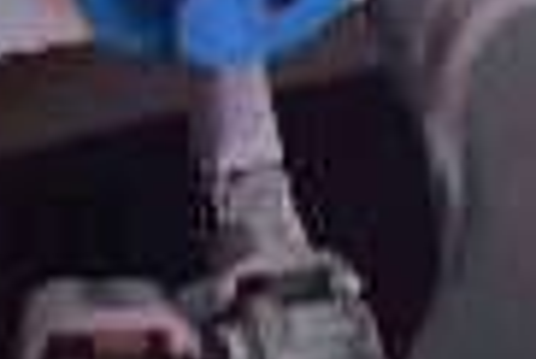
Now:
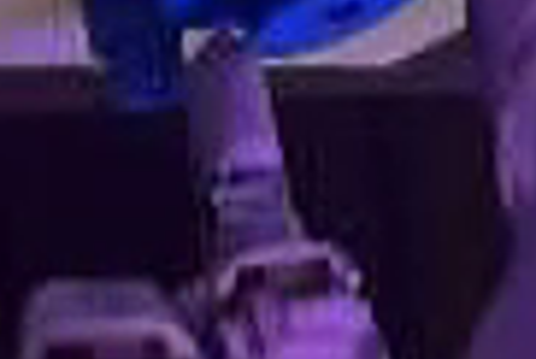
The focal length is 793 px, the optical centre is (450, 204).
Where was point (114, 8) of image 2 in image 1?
out of view
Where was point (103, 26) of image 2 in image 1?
out of view
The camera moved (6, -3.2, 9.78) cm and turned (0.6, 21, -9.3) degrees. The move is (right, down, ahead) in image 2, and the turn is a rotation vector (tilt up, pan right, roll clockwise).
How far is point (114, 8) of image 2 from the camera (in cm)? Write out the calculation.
Same point in image 1: out of view, so can't triangulate
Depth by eye ≈ 14.1 cm
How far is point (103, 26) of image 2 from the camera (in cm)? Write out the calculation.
Same point in image 1: out of view, so can't triangulate
Depth by eye ≈ 14.2 cm
